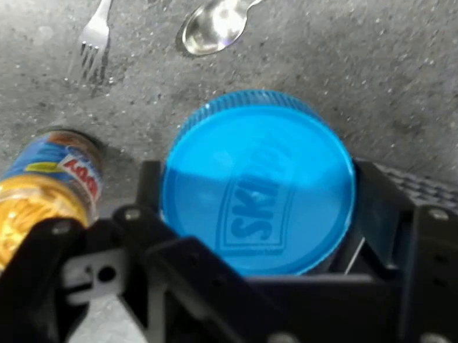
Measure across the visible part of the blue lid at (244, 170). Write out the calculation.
Real span ~ 7.2 cm
Opposite edges: (182, 130), (344, 236)
Apparent span = sqrt((344 - 182)**2 + (236 - 130)**2) = 194 px
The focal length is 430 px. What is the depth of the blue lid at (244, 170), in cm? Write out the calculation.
Depth = focal length * real span / apparent span = 430 * 7.2 / 194 = 16.0 cm
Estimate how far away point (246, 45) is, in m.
0.354
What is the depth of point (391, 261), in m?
0.132
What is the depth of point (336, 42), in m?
0.356
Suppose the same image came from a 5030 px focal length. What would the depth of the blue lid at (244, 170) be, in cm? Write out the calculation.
Depth = focal length * real span / apparent span = 5030 * 7.2 / 194 = 186.7 cm
